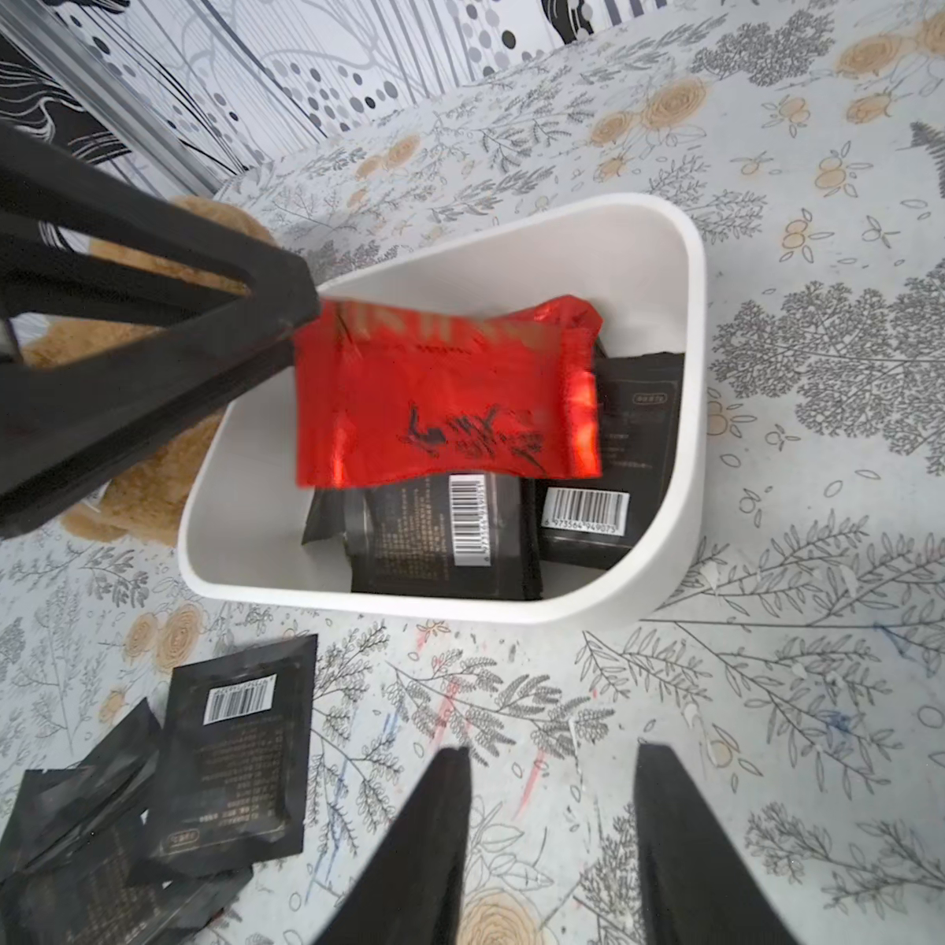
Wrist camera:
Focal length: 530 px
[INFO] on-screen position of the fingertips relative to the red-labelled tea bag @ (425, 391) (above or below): below
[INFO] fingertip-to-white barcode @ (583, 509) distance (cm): 12
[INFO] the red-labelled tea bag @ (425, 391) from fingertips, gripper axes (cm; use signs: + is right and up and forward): [-4, 3, 10]
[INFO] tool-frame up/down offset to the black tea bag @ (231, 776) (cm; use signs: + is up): -14
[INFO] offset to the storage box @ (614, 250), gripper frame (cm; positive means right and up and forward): [2, 7, 18]
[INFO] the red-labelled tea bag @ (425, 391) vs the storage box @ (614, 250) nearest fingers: red-labelled tea bag
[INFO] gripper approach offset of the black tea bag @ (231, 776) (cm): 10
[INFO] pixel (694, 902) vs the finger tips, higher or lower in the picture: lower
